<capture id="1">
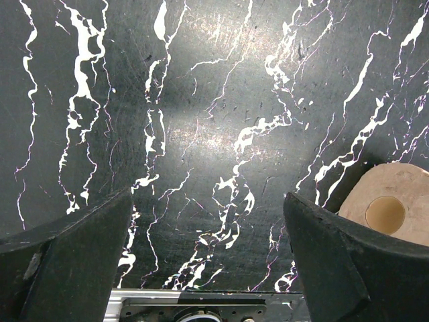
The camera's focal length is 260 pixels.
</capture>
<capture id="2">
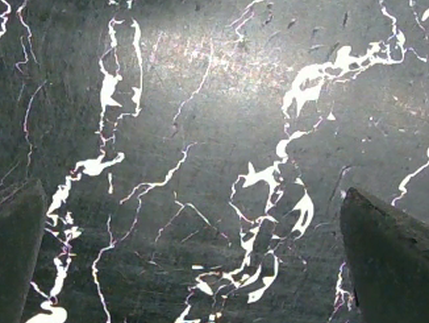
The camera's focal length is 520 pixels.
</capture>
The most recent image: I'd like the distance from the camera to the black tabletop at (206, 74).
Around 9.1 inches
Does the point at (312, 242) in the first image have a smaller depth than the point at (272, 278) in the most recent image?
Yes
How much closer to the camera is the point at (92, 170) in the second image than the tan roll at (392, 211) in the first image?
1.5 inches
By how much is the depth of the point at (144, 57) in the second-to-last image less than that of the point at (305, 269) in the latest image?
3.8 inches
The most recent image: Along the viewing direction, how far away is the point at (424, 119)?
Around 10.7 inches
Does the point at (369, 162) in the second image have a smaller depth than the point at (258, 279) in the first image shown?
Yes
